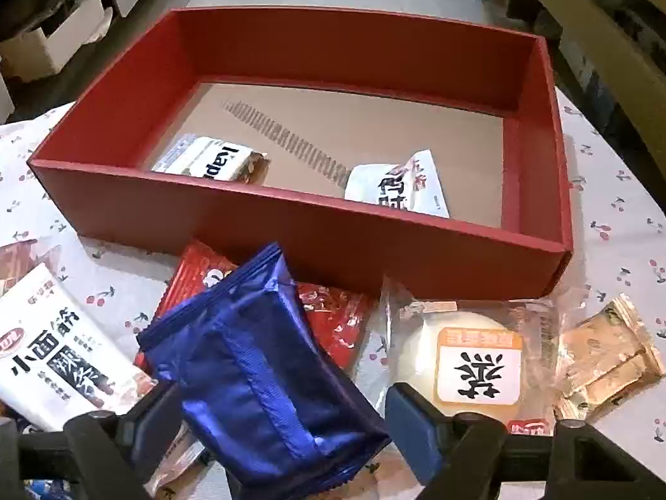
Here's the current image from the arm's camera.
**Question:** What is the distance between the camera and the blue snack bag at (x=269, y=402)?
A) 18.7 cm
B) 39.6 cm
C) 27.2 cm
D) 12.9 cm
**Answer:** A

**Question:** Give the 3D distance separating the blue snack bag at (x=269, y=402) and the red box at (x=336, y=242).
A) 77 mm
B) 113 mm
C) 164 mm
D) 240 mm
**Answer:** A

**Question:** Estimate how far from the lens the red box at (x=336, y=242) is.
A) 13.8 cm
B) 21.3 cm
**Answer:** B

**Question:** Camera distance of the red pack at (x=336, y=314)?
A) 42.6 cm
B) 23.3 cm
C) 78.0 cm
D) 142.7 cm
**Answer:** B

